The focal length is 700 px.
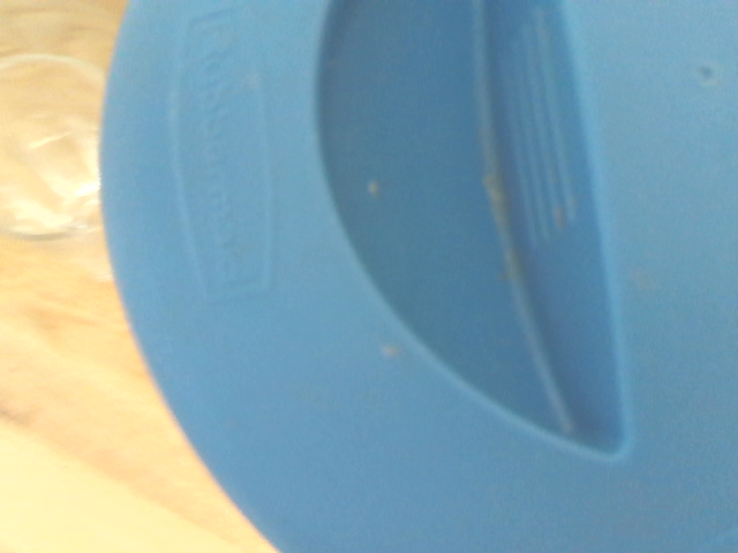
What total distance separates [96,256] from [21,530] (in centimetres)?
16.0

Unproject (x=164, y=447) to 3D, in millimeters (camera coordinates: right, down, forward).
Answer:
(-120, 104, 411)

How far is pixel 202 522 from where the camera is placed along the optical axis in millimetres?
407

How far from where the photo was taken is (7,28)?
1.434 feet

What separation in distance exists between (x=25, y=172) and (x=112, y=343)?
116 millimetres

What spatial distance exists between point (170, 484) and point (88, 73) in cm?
25.6

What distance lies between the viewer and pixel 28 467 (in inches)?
15.71

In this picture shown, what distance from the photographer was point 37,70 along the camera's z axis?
0.435 metres

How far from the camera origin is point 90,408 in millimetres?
409

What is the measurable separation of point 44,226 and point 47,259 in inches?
0.80

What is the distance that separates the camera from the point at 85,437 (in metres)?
0.406

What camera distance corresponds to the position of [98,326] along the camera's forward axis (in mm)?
418

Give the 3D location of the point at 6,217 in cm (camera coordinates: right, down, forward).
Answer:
(-21.6, -3.2, 41.9)

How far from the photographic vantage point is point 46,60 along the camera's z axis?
436mm
